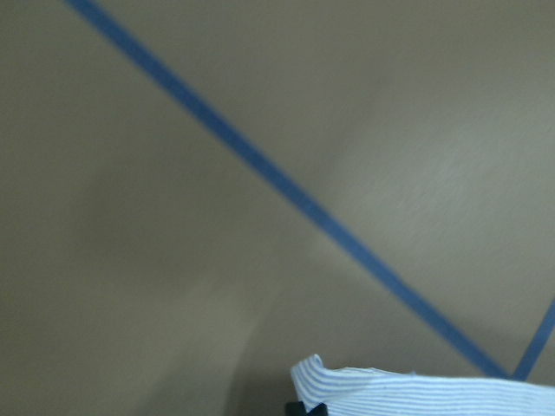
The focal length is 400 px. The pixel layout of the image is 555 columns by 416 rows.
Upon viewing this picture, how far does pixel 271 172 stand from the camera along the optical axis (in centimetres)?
21.8

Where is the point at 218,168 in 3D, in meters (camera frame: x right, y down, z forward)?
(-0.031, -0.022, 0.212)

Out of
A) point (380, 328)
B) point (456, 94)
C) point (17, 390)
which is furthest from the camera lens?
point (456, 94)

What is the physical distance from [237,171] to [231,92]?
0.043 meters

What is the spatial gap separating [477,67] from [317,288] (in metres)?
0.175

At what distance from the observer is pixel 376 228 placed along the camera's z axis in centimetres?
22.9

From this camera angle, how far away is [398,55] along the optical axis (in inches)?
9.64

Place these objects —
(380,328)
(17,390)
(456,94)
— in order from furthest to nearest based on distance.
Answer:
(456,94) > (380,328) > (17,390)

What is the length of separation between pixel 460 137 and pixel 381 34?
0.080 m

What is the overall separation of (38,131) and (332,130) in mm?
151

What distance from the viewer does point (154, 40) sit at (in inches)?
8.32

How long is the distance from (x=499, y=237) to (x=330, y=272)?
0.112 metres

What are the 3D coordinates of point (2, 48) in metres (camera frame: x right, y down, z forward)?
(-0.133, -0.079, 0.194)

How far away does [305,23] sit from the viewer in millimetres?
232

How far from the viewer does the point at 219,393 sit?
20.0 centimetres

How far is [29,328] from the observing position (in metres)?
0.184

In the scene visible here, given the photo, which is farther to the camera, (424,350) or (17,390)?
(424,350)

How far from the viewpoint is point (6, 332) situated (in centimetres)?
18.2

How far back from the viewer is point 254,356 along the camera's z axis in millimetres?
206

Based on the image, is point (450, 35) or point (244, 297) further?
point (450, 35)

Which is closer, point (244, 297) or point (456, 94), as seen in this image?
point (244, 297)

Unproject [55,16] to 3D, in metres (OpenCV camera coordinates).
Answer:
(-0.111, -0.097, 0.201)

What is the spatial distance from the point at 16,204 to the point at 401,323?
207 millimetres
